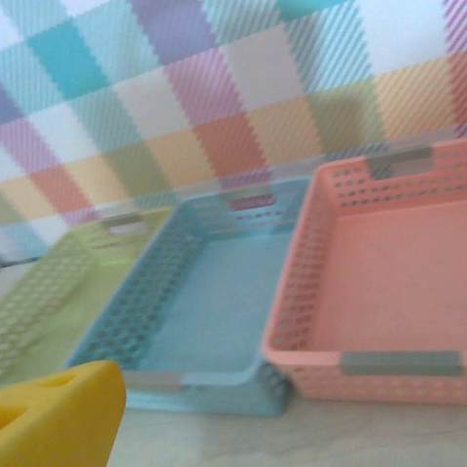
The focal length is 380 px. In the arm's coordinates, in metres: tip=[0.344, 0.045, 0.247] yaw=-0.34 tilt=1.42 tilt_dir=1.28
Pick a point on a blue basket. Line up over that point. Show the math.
Blue basket: pixel (183, 323)
Spot straight below the gripper: below the image
Error right in the image ≈ -0.219 m
Error up in the image ≈ 0.268 m
Image right, in the arm's axes = (cos(yaw), sin(yaw)) = (cos(-0.34), sin(-0.34)) = (0.943, -0.333)
Image up, in the arm's axes = (-sin(yaw), cos(yaw)) = (0.333, 0.943)
Move = error right × image right + error up × image up = -0.219 × (0.943, -0.333) + 0.268 × (0.333, 0.943) = (-0.117, 0.326) m
Target = tip + move = (0.344, 0.045) + (-0.117, 0.326) = (0.227, 0.371) m
Distance to move = √((-0.117)² + 0.326²) = 0.346 m
Lined up before moving (within 0.02 m)? 0.346 ≥ 0.02, so no
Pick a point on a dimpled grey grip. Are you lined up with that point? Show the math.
Dimpled grey grip: pixel (438, 362)
Spot straight below the gripper: below the image
Error right in the image ≈ 0.047 m
Error up in the image ≈ 0.097 m
Image right, in the arm's axes = (cos(yaw), sin(yaw)) = (cos(-0.34), sin(-0.34)) = (0.943, -0.333)
Image up, in the arm's axes = (-sin(yaw), cos(yaw)) = (0.333, 0.943)
Move = error right × image right + error up × image up = 0.047 × (0.943, -0.333) + 0.097 × (0.333, 0.943) = (0.077, 0.076) m
Target = tip + move = (0.344, 0.045) + (0.077, 0.076) = (0.421, 0.121) m
Distance to move = √(0.077² + 0.076²) = 0.108 m
Lined up (within 0.02 m)? 0.108 ≥ 0.02, so no
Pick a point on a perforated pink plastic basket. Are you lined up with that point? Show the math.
Perforated pink plastic basket: pixel (416, 276)
Spot straight below the gripper: below the image
Error right in the image ≈ 0.065 m
Error up in the image ≈ 0.255 m
Image right, in the arm's axes = (cos(yaw), sin(yaw)) = (cos(-0.34), sin(-0.34)) = (0.943, -0.333)
Image up, in the arm's axes = (-sin(yaw), cos(yaw)) = (0.333, 0.943)
Move = error right × image right + error up × image up = 0.065 × (0.943, -0.333) + 0.255 × (0.333, 0.943) = (0.146, 0.219) m
Target = tip + move = (0.344, 0.045) + (0.146, 0.219) = (0.490, 0.264) m
Distance to move = √(0.146² + 0.219²) = 0.263 m
Lined up (within 0.02 m)? 0.263 ≥ 0.02, so no
